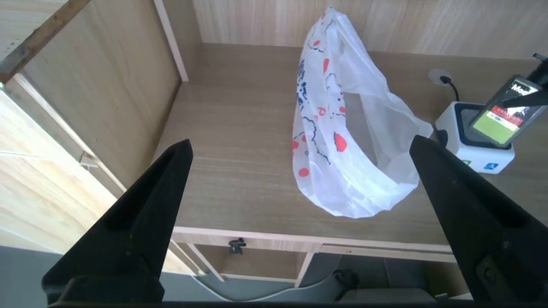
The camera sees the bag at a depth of 401 millimetres.
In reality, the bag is 270 millimetres wide.
